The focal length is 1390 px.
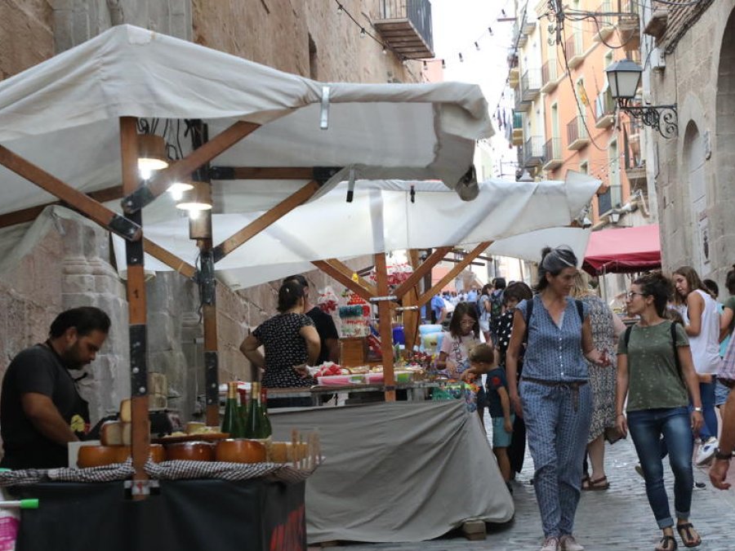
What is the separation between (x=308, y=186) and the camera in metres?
7.09

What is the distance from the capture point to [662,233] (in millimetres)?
21833

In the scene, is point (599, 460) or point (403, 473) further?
point (599, 460)

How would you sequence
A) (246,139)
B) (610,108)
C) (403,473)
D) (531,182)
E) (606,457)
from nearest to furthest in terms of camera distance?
(246,139) < (403,473) < (531,182) < (606,457) < (610,108)

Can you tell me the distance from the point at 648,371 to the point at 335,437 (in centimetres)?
205

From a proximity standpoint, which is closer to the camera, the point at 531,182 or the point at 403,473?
the point at 403,473

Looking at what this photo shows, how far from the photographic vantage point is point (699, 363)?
420 inches

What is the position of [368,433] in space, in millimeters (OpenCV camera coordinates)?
(8, 998, 8793)

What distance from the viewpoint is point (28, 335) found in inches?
348

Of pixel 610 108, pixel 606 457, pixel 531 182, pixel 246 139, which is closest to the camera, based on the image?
pixel 246 139

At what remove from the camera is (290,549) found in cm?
567

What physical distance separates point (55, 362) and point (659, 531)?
4037 millimetres

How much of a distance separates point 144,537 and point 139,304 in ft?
2.87

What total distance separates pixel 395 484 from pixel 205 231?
2.52 meters

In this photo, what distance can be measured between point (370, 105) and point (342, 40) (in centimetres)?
2247

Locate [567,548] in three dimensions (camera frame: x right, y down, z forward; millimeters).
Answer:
(1094, 1499, 7614)

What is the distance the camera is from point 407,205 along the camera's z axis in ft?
34.5

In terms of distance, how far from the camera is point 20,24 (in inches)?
364

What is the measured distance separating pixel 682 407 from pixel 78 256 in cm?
442

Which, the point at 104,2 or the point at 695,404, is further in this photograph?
the point at 104,2

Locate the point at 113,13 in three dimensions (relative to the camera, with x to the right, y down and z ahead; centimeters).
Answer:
(-204, -211, 1128)

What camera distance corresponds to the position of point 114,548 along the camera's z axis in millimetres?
5149

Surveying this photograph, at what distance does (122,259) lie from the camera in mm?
9644
